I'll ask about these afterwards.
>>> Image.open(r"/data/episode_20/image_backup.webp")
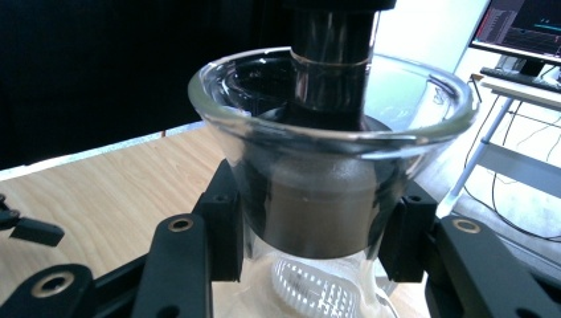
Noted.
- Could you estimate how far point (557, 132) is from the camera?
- Maybe 1566 millimetres.
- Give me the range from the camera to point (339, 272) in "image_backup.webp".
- Point (339, 272) in "image_backup.webp" sits about 80 millimetres away.
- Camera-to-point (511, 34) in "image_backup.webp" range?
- About 1331 millimetres from the camera.
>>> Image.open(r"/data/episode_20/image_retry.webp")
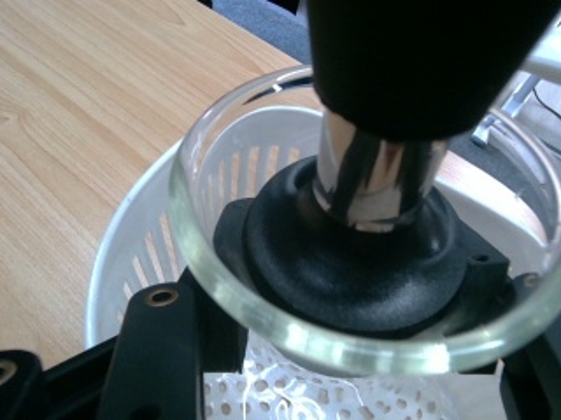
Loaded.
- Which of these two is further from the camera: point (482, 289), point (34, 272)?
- That's point (34, 272).
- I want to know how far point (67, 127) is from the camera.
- About 243 millimetres.
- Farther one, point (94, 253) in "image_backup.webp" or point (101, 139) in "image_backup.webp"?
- Point (101, 139) in "image_backup.webp", I'd say.
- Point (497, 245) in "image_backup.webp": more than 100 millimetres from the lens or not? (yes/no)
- no
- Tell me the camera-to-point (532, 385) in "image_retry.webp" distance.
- Around 63 millimetres.
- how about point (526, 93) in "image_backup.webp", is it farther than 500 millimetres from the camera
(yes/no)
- yes
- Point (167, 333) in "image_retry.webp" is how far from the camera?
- 63 millimetres, roughly.
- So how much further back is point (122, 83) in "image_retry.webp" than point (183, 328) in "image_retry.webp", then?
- Looks like 211 millimetres.
